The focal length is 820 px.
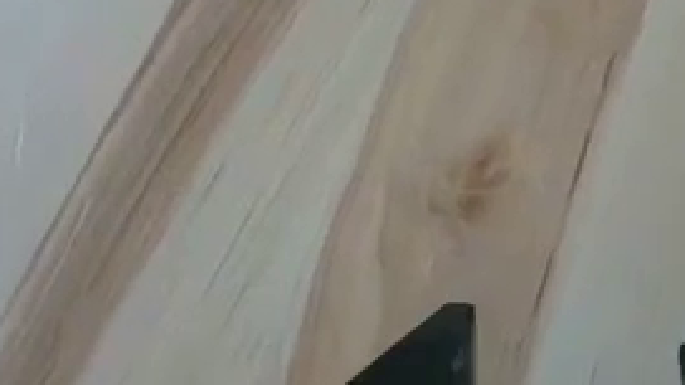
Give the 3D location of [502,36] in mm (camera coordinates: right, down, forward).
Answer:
(33, -32, 167)

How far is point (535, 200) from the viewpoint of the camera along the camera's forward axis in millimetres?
155

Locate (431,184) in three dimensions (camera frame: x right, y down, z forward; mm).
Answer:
(18, -1, 158)

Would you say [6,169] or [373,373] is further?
[6,169]

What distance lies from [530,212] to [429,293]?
0.082 ft

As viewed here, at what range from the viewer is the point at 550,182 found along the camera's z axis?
156mm

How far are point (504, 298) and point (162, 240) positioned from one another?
0.065m

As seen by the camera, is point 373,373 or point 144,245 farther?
point 144,245

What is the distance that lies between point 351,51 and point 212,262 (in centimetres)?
5.0

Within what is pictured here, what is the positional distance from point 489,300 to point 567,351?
1.7cm

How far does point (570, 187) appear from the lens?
0.155 metres

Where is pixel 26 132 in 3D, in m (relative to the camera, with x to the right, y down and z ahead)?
(-0.059, -0.012, 0.172)

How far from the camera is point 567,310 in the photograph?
0.149m

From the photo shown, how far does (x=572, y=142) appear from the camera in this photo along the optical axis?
15.8 cm

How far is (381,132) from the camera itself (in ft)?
0.535

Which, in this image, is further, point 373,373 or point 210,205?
point 210,205

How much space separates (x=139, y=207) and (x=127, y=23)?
0.039 meters

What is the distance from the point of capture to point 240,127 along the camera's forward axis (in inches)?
6.58

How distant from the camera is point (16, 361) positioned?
0.519 feet

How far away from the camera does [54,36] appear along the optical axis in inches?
7.00

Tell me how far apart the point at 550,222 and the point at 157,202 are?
0.245 ft
